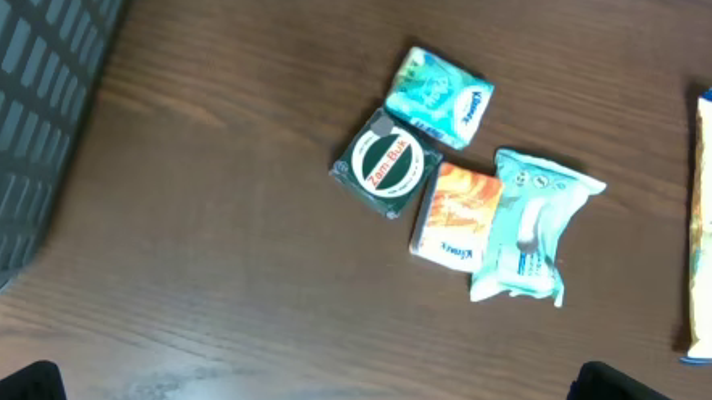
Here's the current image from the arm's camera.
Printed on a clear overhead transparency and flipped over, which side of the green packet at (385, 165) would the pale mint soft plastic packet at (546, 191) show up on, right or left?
left

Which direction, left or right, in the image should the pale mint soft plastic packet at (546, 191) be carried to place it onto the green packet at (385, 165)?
left

